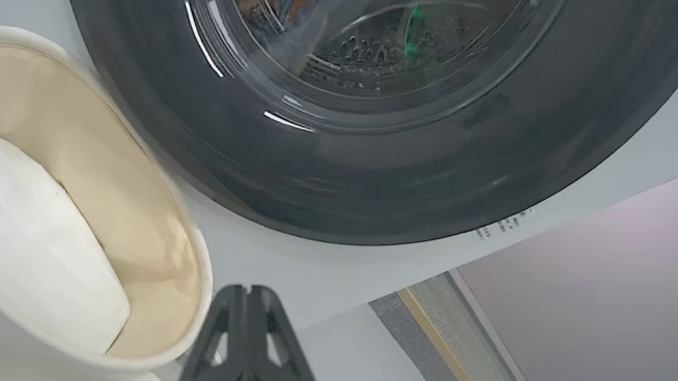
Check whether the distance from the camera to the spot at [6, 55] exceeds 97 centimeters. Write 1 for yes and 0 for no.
0
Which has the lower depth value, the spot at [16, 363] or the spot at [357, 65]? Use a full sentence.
In this photo, of the spot at [16, 363] and the spot at [357, 65], the one closer to the camera is the spot at [16, 363].
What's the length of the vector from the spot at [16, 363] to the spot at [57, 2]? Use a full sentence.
The spot at [16, 363] and the spot at [57, 2] sit about 32.1 centimeters from each other.
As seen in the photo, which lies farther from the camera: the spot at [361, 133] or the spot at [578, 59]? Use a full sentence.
Of the spot at [361, 133] and the spot at [578, 59], the camera is farther from the spot at [361, 133].
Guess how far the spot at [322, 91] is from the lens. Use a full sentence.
The estimated depth of the spot at [322, 91] from the camera is 47.2 centimeters.
